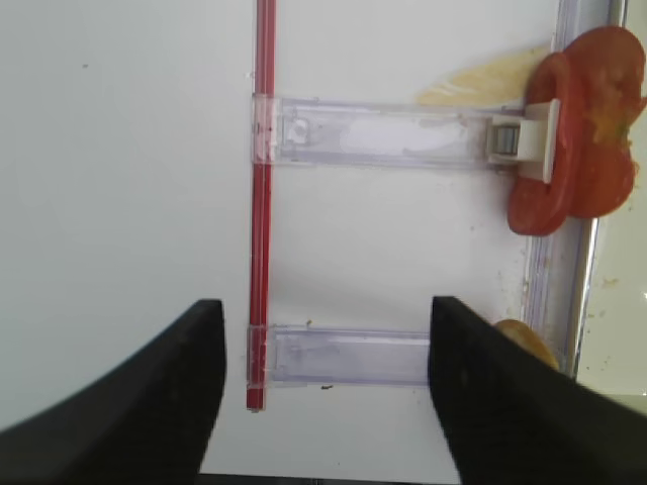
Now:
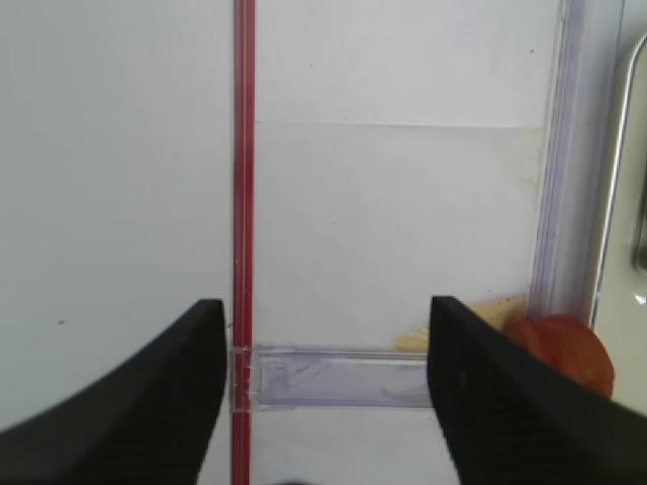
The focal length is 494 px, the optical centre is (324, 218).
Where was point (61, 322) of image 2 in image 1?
[86, 69]
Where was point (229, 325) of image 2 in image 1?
[252, 76]
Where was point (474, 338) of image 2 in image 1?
on the gripper
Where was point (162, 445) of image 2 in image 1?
on the gripper
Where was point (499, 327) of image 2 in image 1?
[524, 82]
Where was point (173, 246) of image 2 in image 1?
out of view
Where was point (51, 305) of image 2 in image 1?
[76, 50]
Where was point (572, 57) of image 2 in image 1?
out of view
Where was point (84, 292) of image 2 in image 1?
[109, 36]
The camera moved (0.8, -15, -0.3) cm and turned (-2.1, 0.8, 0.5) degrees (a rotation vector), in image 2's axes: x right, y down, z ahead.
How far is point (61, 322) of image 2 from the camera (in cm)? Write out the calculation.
Match in image 1: (86, 69)
Lens distortion: small
Corrected for the turn = (86, 69) rotated by (2.1, -0.8, -0.5) degrees = (73, 50)
Parallax in y = 50 - 322 = -272 px
Pixels from centre = 50 - 218 = -168 px
Depth = (focal length * move down - pixels from centre * move ahead) / parallax = (494 * (-15) - (-168) * (-0.3)) / (-272) = (-7410 - 50.4) / (-272) = -7460.4 / (-272) = 27.4 cm
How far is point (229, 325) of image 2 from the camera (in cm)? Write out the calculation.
Match in image 1: (252, 76)
Lens distortion: small
Corrected for the turn = (252, 76) rotated by (2.1, -0.8, -0.5) degrees = (243, 57)
Parallax in y = 57 - 325 = -268 px
Pixels from centre = 57 - 218 = -161 px
Depth = (focal length * move down - pixels from centre * move ahead) / parallax = (494 * (-15) - (-161) * (-0.3)) / (-268) = (-7410 - 48.3) / (-268) = -7458.3 / (-268) = 27.8 cm
